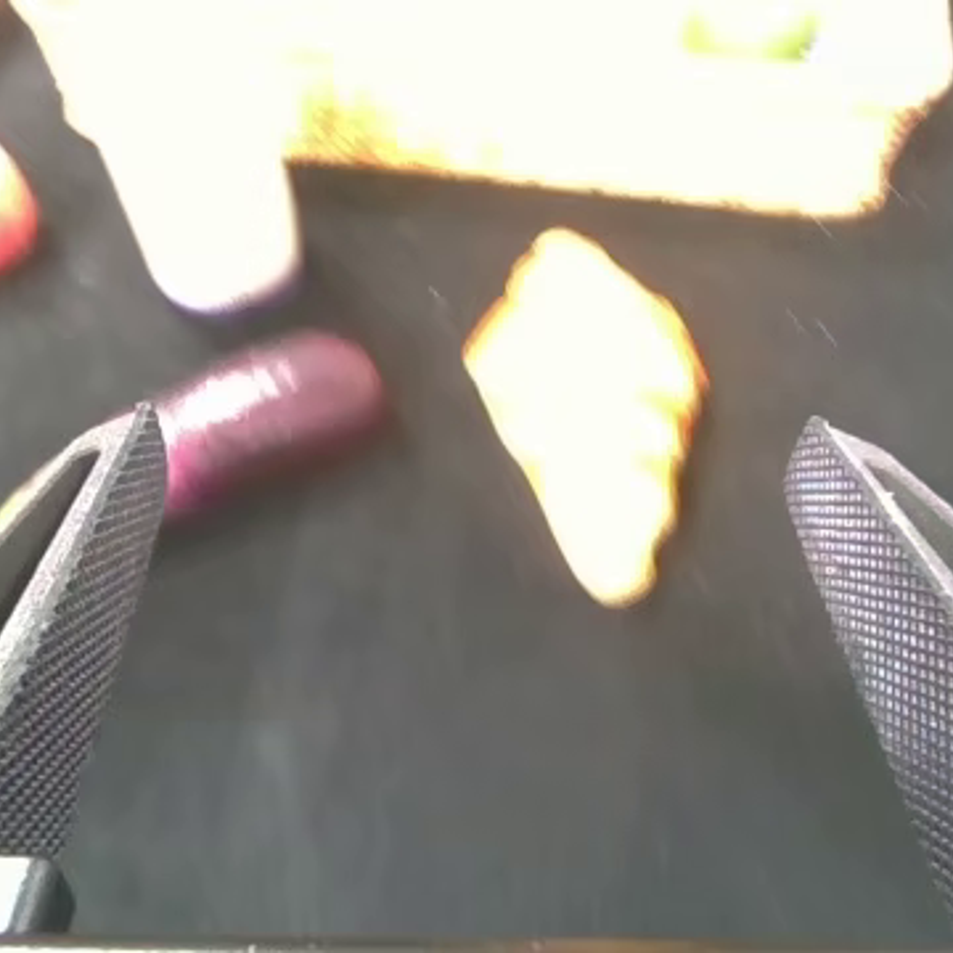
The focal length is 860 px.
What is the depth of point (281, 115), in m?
0.399
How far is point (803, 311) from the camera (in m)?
0.363
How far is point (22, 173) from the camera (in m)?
0.429
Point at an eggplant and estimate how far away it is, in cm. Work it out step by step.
Position in the image: (276, 411)
Edge pixels: (237, 359), (281, 464)
Size in the image = √((281 − 237)² + (464 − 359)²) = 114 px
Actual size ≈ 4.3 cm
Distance = focal length × actual size ÷ size in the image = 860 × 4.3 ÷ 114 = 32.4 cm
